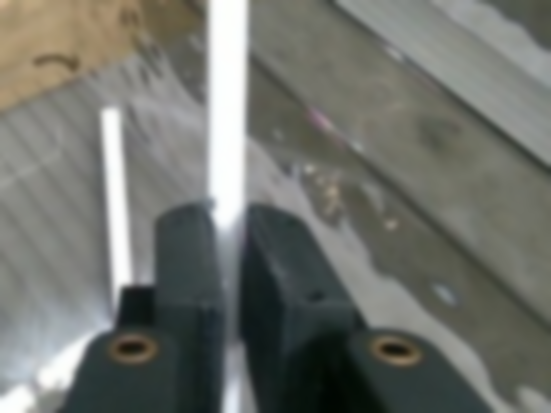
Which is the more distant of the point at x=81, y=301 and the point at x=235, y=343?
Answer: the point at x=81, y=301
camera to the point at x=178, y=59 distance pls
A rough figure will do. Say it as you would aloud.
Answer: one hundred eighty-eight millimetres
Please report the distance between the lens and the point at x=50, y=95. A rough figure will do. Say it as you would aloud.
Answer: two hundred thirty millimetres
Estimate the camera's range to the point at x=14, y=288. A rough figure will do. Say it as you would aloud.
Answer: one hundred eighty-four millimetres
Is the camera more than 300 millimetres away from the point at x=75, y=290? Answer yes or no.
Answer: no
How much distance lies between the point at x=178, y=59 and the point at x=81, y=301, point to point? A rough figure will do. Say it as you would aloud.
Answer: eighty-four millimetres
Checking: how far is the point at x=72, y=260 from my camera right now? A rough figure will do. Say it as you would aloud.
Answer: one hundred ninety-five millimetres
